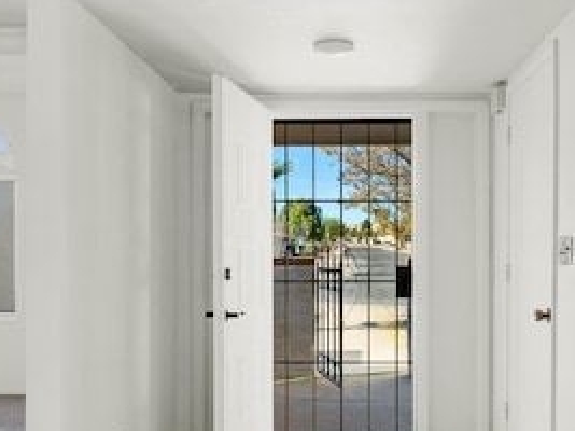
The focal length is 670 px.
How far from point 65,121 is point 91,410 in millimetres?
1124

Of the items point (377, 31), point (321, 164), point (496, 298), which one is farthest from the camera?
point (321, 164)

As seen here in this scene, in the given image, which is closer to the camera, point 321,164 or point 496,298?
point 496,298

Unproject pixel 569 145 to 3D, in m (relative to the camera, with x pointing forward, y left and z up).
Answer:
(2.60, -1.12, 0.28)

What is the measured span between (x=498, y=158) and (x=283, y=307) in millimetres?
3196

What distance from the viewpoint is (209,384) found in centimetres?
409

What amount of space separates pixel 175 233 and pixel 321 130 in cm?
215

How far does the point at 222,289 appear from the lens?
3.22m

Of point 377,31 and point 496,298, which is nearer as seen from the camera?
point 377,31

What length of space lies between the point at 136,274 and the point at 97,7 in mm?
1242

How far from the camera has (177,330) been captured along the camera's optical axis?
4.06 metres

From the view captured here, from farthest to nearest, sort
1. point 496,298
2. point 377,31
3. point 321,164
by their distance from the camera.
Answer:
point 321,164
point 496,298
point 377,31

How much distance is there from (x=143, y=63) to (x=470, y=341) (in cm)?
241

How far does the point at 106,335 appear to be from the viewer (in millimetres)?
2902

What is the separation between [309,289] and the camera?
642cm

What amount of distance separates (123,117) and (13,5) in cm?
60

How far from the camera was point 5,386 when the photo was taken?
5.73 m

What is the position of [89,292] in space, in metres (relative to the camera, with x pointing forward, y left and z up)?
(2.72, 0.77, -0.31)

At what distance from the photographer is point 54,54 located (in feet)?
8.24

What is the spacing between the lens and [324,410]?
5.60 meters

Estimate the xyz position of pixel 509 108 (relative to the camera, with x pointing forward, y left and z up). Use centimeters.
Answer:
(362, -122, 58)

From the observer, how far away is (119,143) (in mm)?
3106
